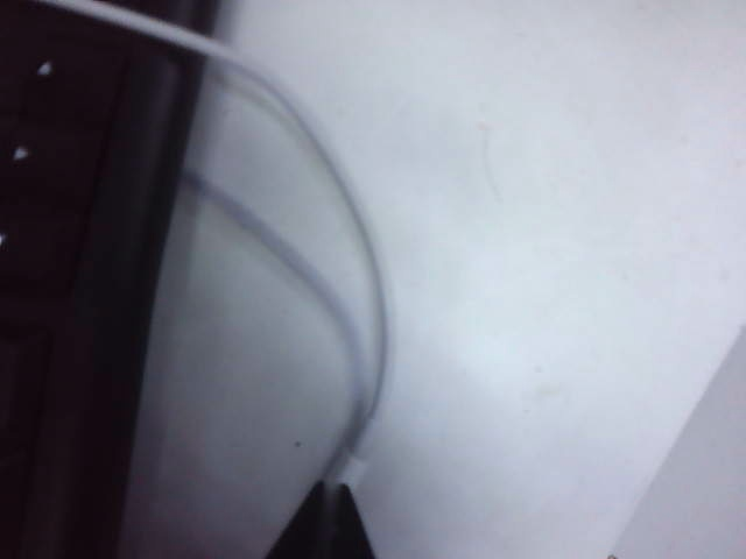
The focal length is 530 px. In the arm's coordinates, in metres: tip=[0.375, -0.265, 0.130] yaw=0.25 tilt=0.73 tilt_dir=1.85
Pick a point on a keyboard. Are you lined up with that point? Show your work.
Keyboard: at (97, 98)
Going straight down, the gripper lands at: (350, 465)
Offset right in the image ≈ -0.061 m
Offset up in the image ≈ 0.086 m
Image right, in the arm's axes = (cos(yaw), sin(yaw)) = (cos(0.25), sin(0.25)) = (0.969, 0.247)
Image up, in the arm's axes = (-sin(yaw), cos(yaw)) = (-0.247, 0.969)
Move = offset right × image right + offset up × image up = -0.061 × (0.969, 0.247) + 0.086 × (-0.247, 0.969) = (-0.080, 0.068) m
Goal = tip + move = (0.375, -0.265) + (-0.080, 0.068) = (0.295, -0.197) m
Distance to move = √((-0.080)² + 0.068²) = 0.105 m
Lined up (within 0.02 m)? 0.105 ≥ 0.02, so no
